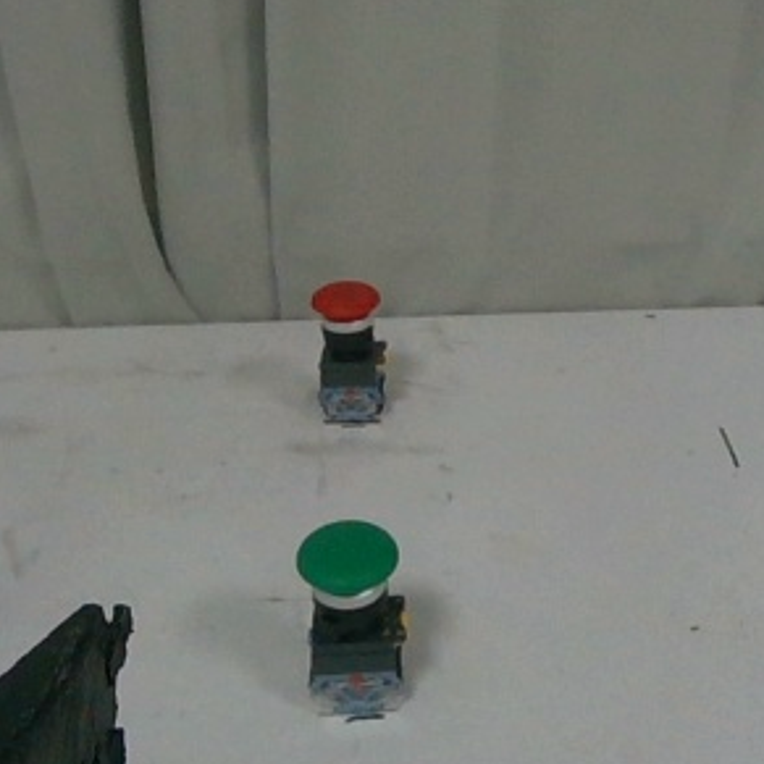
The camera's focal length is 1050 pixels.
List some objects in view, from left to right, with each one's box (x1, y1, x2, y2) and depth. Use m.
green push button: [297, 520, 399, 599]; 0.390 m
red push button: [310, 281, 381, 323]; 0.577 m

